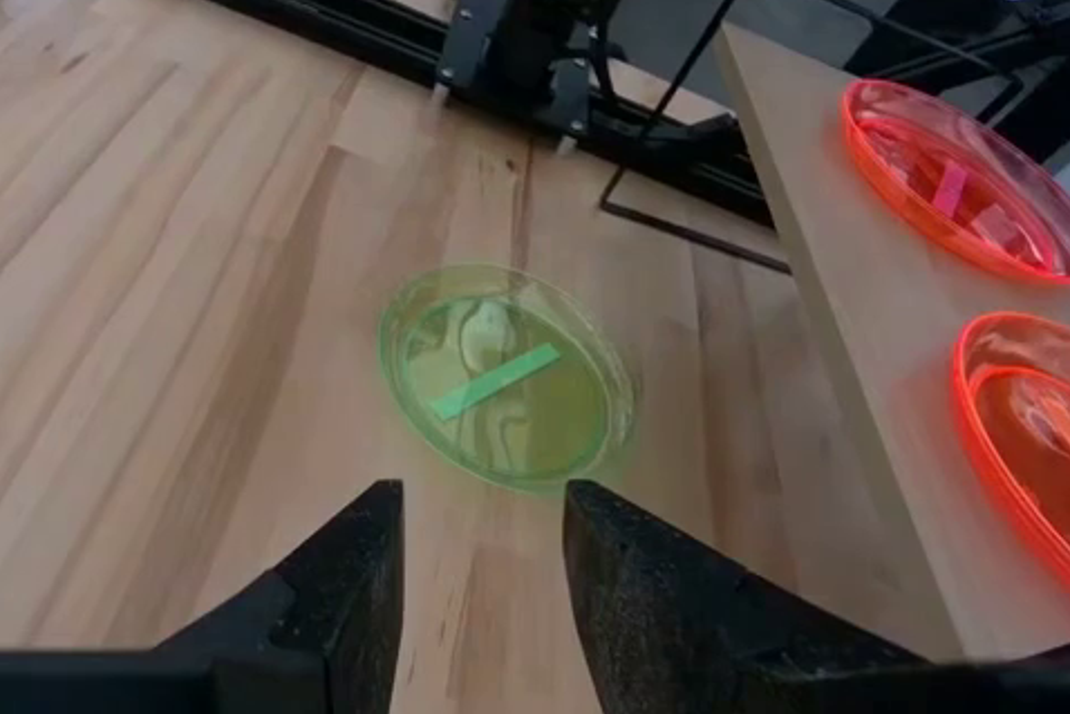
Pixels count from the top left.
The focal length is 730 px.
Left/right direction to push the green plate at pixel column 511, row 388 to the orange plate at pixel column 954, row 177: right.
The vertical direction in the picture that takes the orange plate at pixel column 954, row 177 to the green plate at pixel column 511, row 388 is down.
